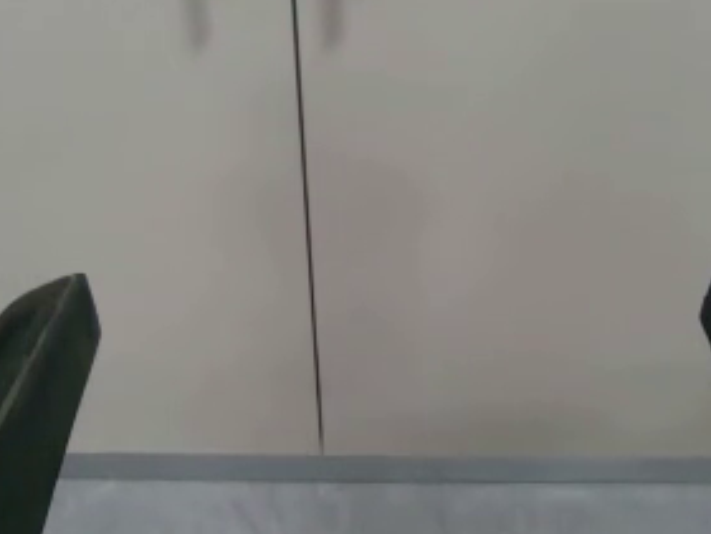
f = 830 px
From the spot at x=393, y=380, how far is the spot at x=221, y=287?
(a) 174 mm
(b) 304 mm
a

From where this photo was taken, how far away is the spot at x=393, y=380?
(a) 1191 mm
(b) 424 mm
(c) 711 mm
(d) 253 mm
c

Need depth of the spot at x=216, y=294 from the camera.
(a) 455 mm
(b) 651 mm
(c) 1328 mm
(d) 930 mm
b

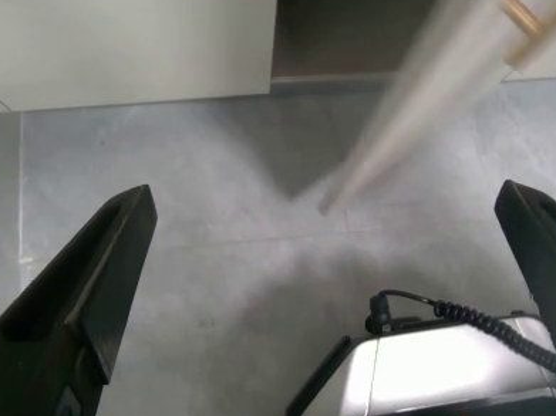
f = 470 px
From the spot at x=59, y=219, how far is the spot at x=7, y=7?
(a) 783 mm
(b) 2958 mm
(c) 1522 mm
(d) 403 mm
d

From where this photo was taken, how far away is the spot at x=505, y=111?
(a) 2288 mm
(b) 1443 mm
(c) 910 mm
c

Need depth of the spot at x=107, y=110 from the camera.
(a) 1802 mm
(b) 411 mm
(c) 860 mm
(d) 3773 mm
c

